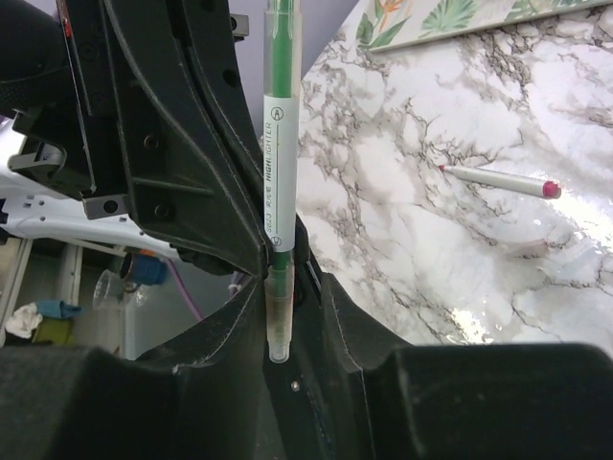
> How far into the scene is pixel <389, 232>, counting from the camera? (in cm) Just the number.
41.7
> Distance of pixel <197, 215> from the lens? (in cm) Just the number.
15.0
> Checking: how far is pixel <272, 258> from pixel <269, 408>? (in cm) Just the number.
40.4
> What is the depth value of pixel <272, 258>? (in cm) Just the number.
12.3
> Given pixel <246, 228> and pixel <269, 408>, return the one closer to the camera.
pixel <246, 228>
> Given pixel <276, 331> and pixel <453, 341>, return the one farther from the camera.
pixel <453, 341>
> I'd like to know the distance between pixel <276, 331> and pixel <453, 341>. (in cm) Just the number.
24.1
